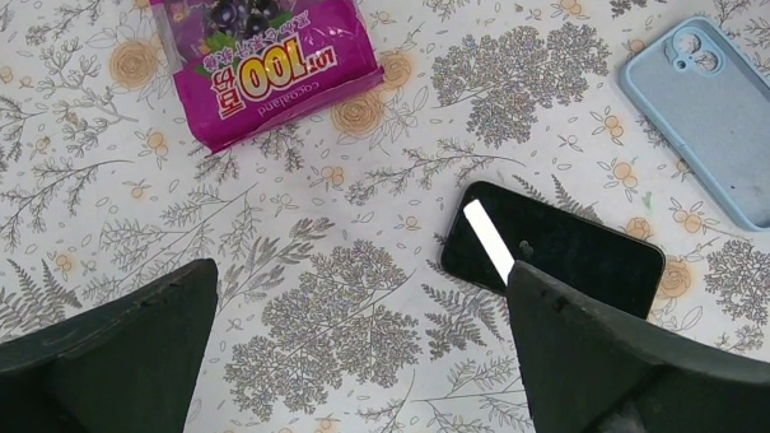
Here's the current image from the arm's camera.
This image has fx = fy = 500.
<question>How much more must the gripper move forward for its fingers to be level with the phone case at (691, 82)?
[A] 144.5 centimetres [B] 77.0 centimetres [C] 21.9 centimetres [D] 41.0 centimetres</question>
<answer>[C]</answer>
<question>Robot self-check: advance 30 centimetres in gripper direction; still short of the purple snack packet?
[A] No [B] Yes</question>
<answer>[A]</answer>
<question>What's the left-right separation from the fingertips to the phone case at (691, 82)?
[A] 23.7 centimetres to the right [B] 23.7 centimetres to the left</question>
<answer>[A]</answer>
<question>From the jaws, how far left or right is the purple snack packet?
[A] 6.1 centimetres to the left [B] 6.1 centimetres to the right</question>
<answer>[A]</answer>
